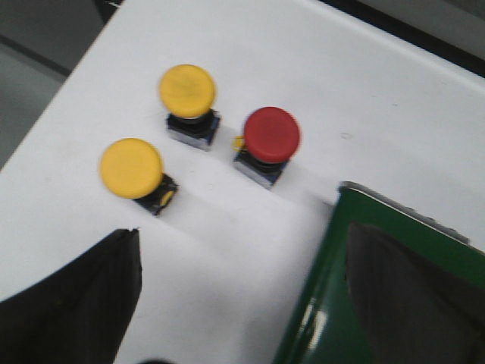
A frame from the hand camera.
Operator: what depth is the red button at pixel (271,130) at
(in meters)
Robot: I'd estimate 0.240 m.
Operator: Is the width of the red button at pixel (271,130) above 0.065 m? Reply YES or NO.
Robot: NO
Operator: I'd like to know the width of the yellow button at pixel (130,166). (in meters)
Robot: Something like 0.037 m.
